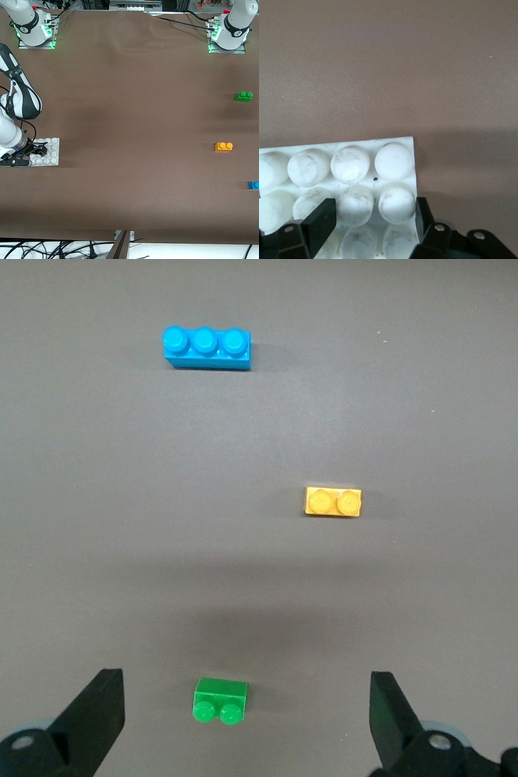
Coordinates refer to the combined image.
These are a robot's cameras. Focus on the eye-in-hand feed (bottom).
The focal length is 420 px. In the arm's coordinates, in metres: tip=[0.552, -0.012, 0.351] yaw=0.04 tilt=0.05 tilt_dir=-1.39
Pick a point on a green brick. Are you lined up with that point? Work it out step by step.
Green brick: pixel (221, 700)
Going straight down, the gripper lands at: (265, 533)
Offset right in the picture: about -0.057 m
Offset up in the picture: about -0.195 m
Picture right, in the arm's axes = (cos(yaw), sin(yaw)) = (cos(0.04), sin(0.04)) = (0.999, 0.040)
Picture up, in the arm's axes = (-sin(yaw), cos(yaw)) = (-0.040, 0.999)
Move = offset right * picture right + offset up * picture up = -0.057 * (0.999, 0.040) + (-0.195) * (-0.040, 0.999) = (-0.049, -0.197) m
Goal = tip + move = (0.552, -0.012) + (-0.049, -0.197) = (0.503, -0.209) m
Length of the move = sqrt((-0.049)^2 + (-0.197)^2) = 0.203 m
Lined up (within 0.02 m)? 0.203 >= 0.02, so no
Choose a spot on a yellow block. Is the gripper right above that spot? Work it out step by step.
Yellow block: pixel (336, 502)
Going straight down, the gripper lands at: (265, 533)
Offset right in the picture: about 0.082 m
Offset up in the picture: about 0.041 m
Picture right, in the arm's axes = (cos(yaw), sin(yaw)) = (cos(0.04), sin(0.04)) = (0.999, 0.040)
Picture up, in the arm's axes = (-sin(yaw), cos(yaw)) = (-0.040, 0.999)
Move = offset right * picture right + offset up * picture up = 0.082 * (0.999, 0.040) + 0.041 * (-0.040, 0.999) = (0.080, 0.044) m
Goal = tip + move = (0.552, -0.012) + (0.080, 0.044) = (0.632, 0.032) m
Length of the move = sqrt(0.080^2 + 0.044^2) = 0.091 m
Lined up (within 0.02 m)? 0.091 >= 0.02, so no
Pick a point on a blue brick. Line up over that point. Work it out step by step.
Blue brick: pixel (205, 349)
Going straight down, the gripper lands at: (265, 533)
Offset right in the picture: about -0.059 m
Offset up in the picture: about 0.210 m
Picture right, in the arm's axes = (cos(yaw), sin(yaw)) = (cos(0.04), sin(0.04)) = (0.999, 0.040)
Picture up, in the arm's axes = (-sin(yaw), cos(yaw)) = (-0.040, 0.999)
Move = offset right * picture right + offset up * picture up = -0.059 * (0.999, 0.040) + 0.210 * (-0.040, 0.999) = (-0.067, 0.207) m
Goal = tip + move = (0.552, -0.012) + (-0.067, 0.207) = (0.485, 0.195) m
Length of the move = sqrt((-0.067)^2 + 0.207^2) = 0.218 m
Already lined up (within 0.02 m)? 0.218 >= 0.02, so no
